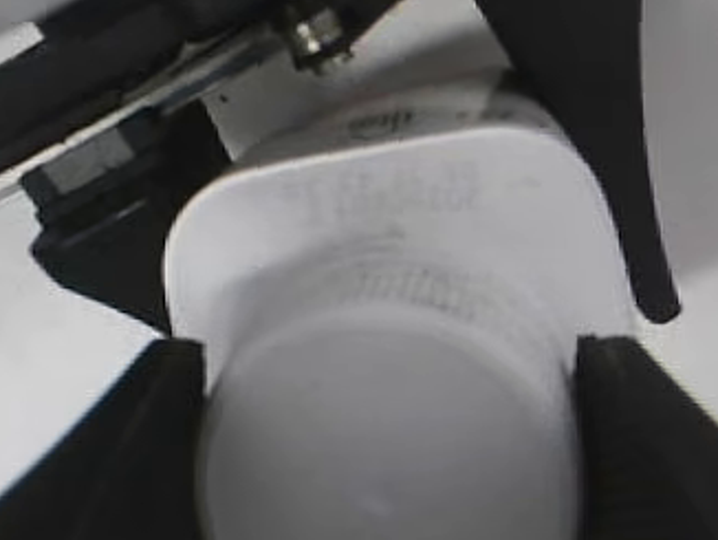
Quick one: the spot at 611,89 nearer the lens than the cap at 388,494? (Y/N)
N
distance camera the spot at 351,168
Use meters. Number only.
0.129
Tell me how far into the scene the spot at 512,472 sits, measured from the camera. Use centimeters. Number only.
10.1
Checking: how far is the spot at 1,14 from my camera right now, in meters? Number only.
0.083
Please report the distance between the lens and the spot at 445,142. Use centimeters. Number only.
12.8
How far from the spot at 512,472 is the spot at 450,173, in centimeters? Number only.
4.0
